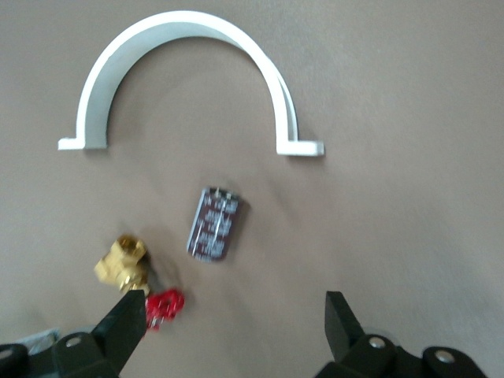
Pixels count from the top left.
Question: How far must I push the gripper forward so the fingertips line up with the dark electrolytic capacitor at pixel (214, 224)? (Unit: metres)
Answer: 0.043 metres.

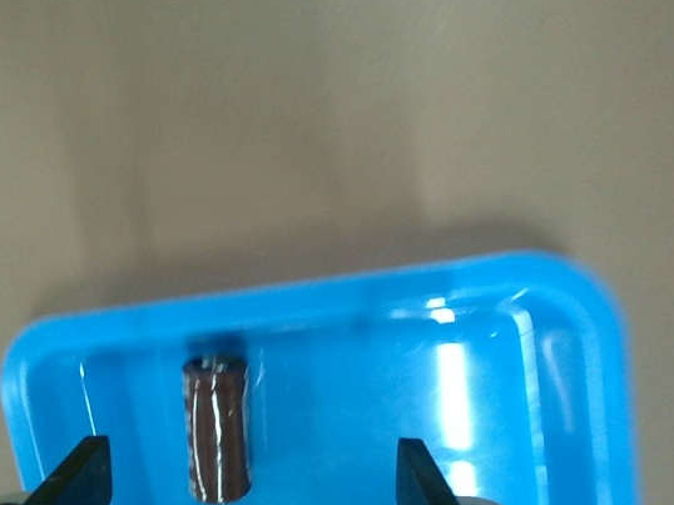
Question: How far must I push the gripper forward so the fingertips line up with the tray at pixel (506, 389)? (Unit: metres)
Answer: 0.046 metres.

